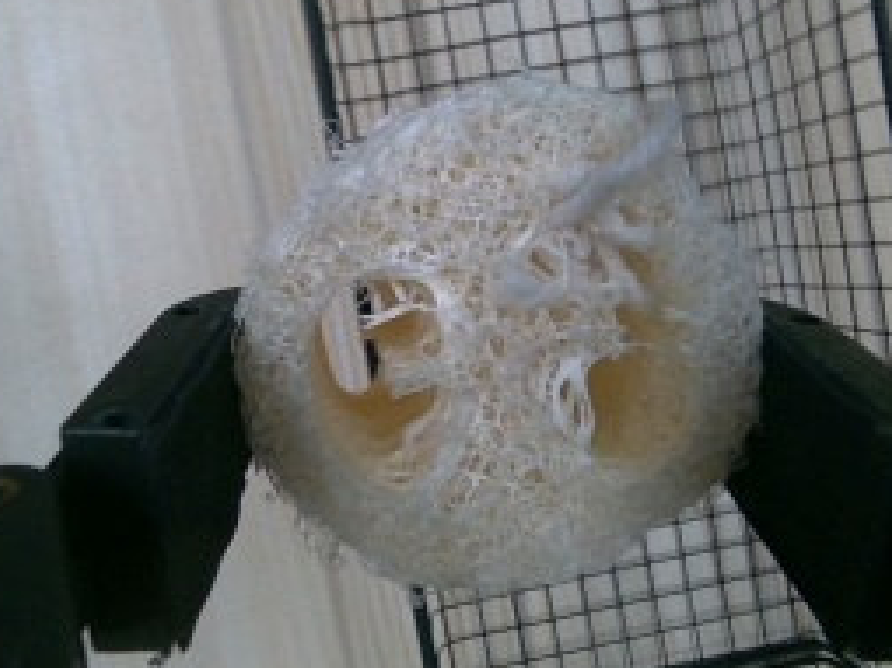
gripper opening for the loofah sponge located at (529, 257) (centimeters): 5.8
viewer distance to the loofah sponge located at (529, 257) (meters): 0.081
